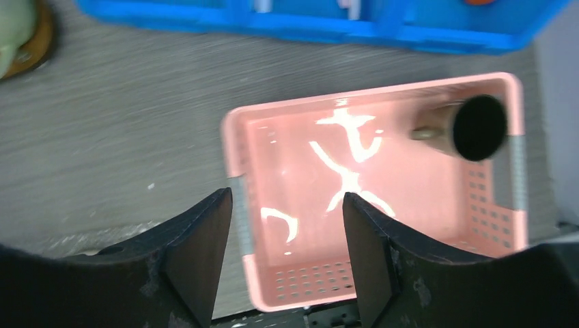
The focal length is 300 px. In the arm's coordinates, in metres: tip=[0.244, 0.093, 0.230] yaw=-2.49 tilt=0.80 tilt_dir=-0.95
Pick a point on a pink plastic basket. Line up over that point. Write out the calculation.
Pink plastic basket: at (316, 147)
Where the gripper would land: (283, 164)
Gap right in the picture ≈ 0.041 m
Gap up in the picture ≈ 0.020 m
Picture right, in the arm's axes = (cos(yaw), sin(yaw)) = (cos(-2.49), sin(-2.49)) = (-0.795, -0.606)
Picture up, in the arm's axes = (-sin(yaw), cos(yaw)) = (0.606, -0.795)
Move = gap right × picture right + gap up × picture up = 0.041 × (-0.795, -0.606) + 0.020 × (0.606, -0.795) = (-0.020, -0.041) m
Target = tip + move = (0.244, 0.093) + (-0.020, -0.041) = (0.224, 0.052) m
Distance to move = √((-0.020)² + (-0.041)²) = 0.046 m
Lined up to begin with (within 0.02 m)? 0.046 ≥ 0.02, so no
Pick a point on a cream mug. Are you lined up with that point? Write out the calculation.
Cream mug: at (22, 33)
Where the gripper would land: (283, 164)
Gap right in the picture ≈ -0.264 m
Gap up in the picture ≈ 0.135 m
Picture right, in the arm's axes = (cos(yaw), sin(yaw)) = (cos(-2.49), sin(-2.49)) = (-0.795, -0.606)
Picture up, in the arm's axes = (-sin(yaw), cos(yaw)) = (0.606, -0.795)
Move = gap right × picture right + gap up × picture up = -0.264 × (-0.795, -0.606) + 0.135 × (0.606, -0.795) = (0.292, 0.053) m
Target = tip + move = (0.244, 0.093) + (0.292, 0.053) = (0.536, 0.146) m
Distance to move = √(0.292² + 0.053²) = 0.297 m
Lined up (within 0.02 m)? 0.297 ≥ 0.02, so no
